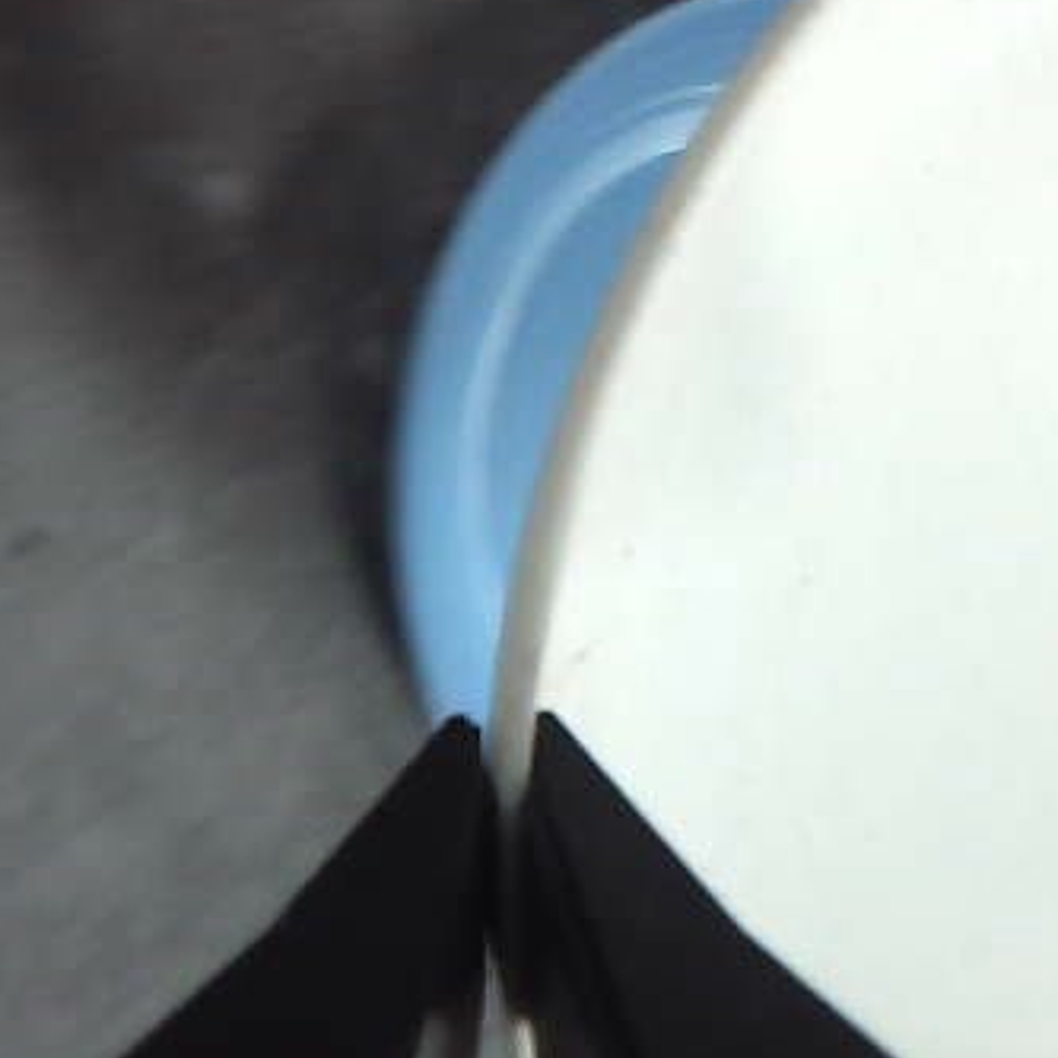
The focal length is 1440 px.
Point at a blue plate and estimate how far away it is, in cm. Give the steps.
Pixel: (532, 328)
Edges: (404, 635), (665, 11)
Size in pixels = √((665 - 404)² + (635 - 11)²) = 676 px
Physical size ≈ 13.1 cm
Depth = focal length × physical size / size in pixels = 1440 × 13.1 / 676 = 27.9 cm
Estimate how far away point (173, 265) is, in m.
0.256
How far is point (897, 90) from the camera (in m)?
0.130
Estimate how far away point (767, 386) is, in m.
0.133
